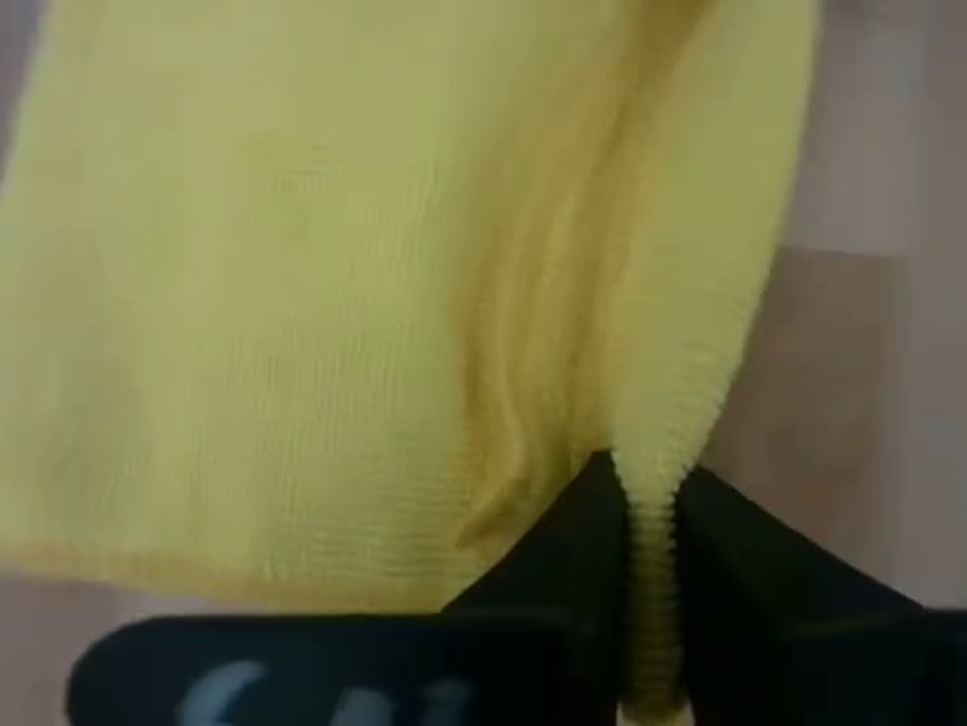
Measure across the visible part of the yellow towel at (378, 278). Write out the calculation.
Actual span: about 13.5 cm
Endpoints: (0, 195), (738, 358)
Span in the image = sqrt((738 - 0)^2 + (358 - 195)^2) = 756 px
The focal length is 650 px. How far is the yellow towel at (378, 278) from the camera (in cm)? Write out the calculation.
Distance from the camera = focal length * actual span / span in the image = 650 * 13.5 / 756 = 11.6 cm
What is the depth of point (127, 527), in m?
0.108
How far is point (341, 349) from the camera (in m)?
0.110
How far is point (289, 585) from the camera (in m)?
0.105
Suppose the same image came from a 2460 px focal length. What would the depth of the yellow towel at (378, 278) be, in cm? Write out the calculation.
Distance from the camera = focal length * actual span / span in the image = 2460 * 13.5 / 756 = 43.9 cm
